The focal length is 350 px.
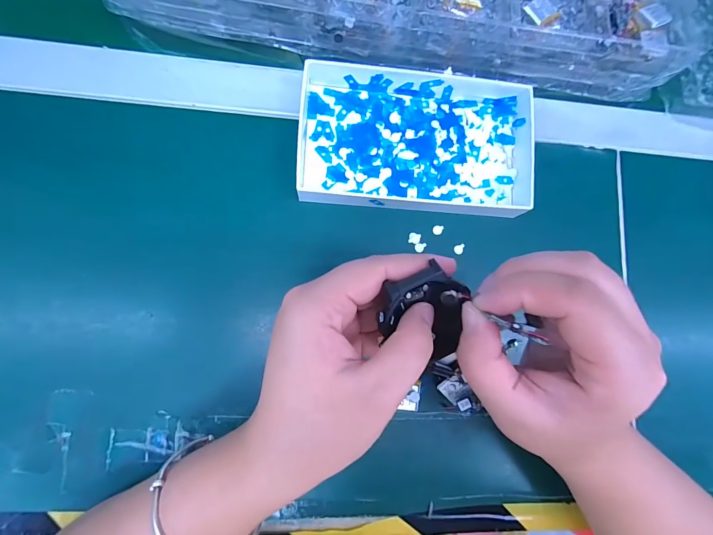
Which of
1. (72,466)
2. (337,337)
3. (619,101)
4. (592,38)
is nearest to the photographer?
(337,337)

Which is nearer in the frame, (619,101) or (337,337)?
(337,337)

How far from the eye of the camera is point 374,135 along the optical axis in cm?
28.0

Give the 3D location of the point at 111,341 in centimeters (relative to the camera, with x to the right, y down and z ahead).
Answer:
(-16.6, 5.0, 24.3)

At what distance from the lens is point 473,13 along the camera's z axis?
0.28m

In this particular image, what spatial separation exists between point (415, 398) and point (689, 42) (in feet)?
1.13

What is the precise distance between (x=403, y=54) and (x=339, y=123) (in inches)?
3.15

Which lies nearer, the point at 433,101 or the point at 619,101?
the point at 433,101

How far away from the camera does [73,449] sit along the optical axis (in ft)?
0.76

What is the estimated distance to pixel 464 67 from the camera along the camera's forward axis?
29.0 cm

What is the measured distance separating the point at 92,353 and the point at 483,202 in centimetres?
30.4

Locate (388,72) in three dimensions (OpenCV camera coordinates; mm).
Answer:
(25, -148, 270)

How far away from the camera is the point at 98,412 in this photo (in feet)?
0.77

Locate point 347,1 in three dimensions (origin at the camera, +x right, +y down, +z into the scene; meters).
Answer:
(-0.006, -0.198, 0.267)

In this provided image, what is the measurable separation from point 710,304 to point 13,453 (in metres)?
0.54

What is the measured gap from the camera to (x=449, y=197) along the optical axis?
0.921 feet

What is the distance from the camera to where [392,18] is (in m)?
0.28

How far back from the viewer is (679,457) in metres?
0.28

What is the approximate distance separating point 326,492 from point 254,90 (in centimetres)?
30.4

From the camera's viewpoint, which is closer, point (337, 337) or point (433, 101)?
point (337, 337)

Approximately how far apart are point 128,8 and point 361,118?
0.603 ft

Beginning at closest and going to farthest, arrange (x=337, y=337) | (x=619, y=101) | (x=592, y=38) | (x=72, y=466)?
(x=337, y=337), (x=72, y=466), (x=592, y=38), (x=619, y=101)

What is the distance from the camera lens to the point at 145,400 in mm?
240
